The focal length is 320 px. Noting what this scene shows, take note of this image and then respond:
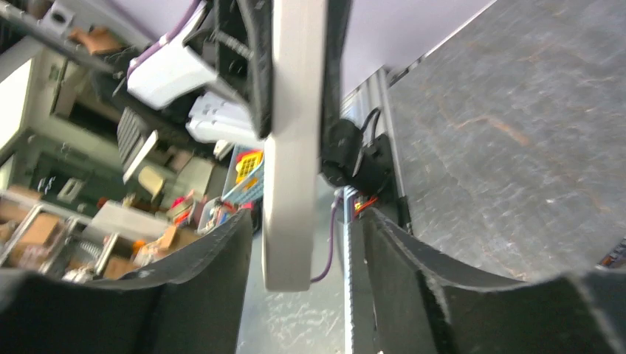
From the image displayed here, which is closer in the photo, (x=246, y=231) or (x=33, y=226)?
(x=246, y=231)

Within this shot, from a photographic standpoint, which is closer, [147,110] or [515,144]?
[515,144]

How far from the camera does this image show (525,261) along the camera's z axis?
0.31 meters

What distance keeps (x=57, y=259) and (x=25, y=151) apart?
162.6 centimetres

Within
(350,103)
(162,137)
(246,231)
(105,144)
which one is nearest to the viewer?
(246,231)

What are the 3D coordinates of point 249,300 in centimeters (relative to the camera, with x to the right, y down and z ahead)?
(-2.2, 4.3, 11.2)

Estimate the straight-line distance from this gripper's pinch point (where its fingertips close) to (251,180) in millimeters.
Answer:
687

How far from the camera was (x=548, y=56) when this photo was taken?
15.59 inches

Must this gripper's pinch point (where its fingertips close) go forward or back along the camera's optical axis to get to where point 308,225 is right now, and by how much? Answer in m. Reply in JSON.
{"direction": "back", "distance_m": 0.024}

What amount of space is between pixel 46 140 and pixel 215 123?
466.6 cm

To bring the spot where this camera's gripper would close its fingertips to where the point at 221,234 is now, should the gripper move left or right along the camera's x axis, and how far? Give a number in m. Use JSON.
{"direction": "left", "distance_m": 0.029}

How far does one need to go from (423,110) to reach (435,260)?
1.625ft

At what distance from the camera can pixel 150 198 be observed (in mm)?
4150

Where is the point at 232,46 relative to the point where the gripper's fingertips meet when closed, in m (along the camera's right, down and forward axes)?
(-0.038, -0.082, 0.009)

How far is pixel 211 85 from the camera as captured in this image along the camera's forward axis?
1.365 ft

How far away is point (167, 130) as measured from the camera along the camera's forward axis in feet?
1.60

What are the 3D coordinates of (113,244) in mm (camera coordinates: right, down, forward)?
(-1908, 640, 3051)

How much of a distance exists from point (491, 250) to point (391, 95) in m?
0.38

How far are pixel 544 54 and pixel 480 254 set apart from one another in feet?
0.89

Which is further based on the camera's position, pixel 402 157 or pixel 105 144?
pixel 105 144

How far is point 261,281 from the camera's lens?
694mm

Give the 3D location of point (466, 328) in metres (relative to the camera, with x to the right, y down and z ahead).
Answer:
(0.023, 0.023, 0.048)

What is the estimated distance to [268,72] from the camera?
0.12 m

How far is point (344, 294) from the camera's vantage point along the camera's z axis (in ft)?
1.58

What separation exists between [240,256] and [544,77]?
17.65 inches

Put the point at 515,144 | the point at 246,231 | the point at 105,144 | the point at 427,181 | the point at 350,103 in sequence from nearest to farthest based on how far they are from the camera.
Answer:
the point at 246,231, the point at 515,144, the point at 427,181, the point at 350,103, the point at 105,144

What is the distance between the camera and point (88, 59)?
2.129 feet
